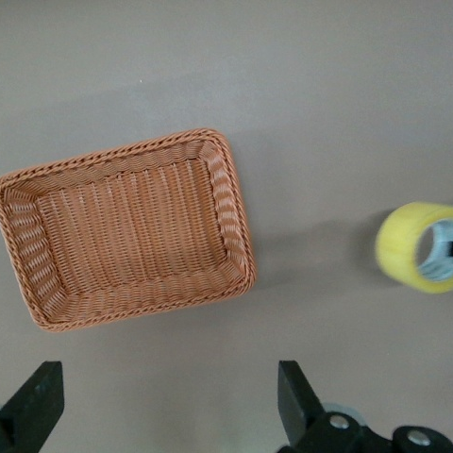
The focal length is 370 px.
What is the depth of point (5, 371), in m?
0.627
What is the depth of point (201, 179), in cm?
56.4
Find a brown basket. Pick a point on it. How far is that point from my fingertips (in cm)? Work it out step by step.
Where the fingertips would meet: at (171, 368), depth ≈ 16.4 cm
Brown basket: at (124, 227), depth ≈ 57.9 cm
Forward = object depth − fingertip depth = 57.9 − 16.4 = 41.5 cm
Right of the fingertips ≈ -10.1 cm
Down from the fingertips ≈ -6.7 cm
Straight-line distance = √(forward² + right² + down²) = √(41.5² + (-10.1)² + (-6.7)²) = 43.2 cm
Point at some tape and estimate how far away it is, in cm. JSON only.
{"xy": [427, 247], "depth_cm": 58.0}
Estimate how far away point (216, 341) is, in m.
0.612
